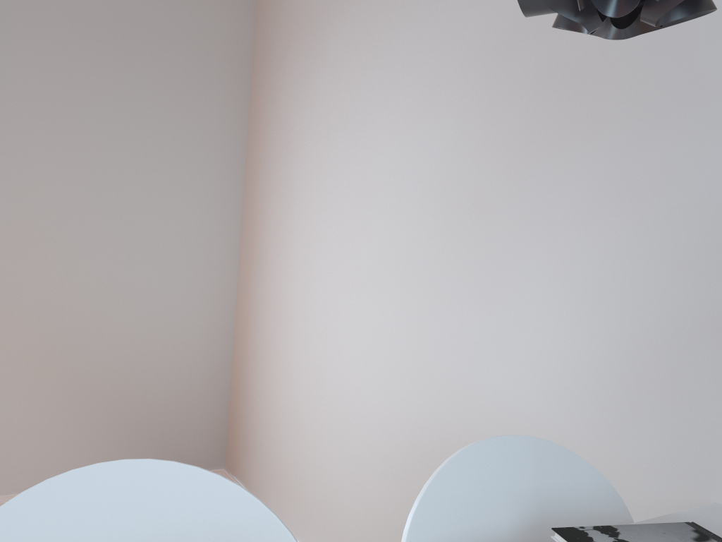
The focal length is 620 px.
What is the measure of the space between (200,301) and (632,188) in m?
2.08

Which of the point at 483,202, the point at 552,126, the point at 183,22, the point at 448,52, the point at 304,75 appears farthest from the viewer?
the point at 183,22

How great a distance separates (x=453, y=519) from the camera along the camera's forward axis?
0.85 metres

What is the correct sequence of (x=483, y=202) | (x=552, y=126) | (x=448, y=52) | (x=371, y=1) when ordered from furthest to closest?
(x=371, y=1), (x=448, y=52), (x=483, y=202), (x=552, y=126)

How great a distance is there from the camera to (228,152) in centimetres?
288

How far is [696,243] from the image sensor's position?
107 cm

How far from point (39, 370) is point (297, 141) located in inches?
54.7

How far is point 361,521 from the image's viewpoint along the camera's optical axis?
192 centimetres

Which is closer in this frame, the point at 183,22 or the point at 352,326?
the point at 352,326

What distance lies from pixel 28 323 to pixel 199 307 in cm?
70

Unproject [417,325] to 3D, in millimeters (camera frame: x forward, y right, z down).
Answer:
(1727, 207, 170)

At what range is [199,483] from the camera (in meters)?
0.72

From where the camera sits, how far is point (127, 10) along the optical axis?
2.62 m

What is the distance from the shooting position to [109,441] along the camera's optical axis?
268 centimetres

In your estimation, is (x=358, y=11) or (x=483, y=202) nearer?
(x=483, y=202)

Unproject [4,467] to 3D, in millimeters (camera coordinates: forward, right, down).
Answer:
(2486, -1343, 809)

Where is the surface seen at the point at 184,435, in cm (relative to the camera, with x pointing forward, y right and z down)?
(285, -72, 78)

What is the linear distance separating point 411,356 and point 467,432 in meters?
0.29

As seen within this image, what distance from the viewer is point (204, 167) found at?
2823mm

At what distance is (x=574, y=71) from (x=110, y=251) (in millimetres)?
2014

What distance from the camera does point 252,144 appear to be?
2.85m

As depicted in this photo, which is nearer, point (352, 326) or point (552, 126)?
point (552, 126)

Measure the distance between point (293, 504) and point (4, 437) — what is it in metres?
1.19
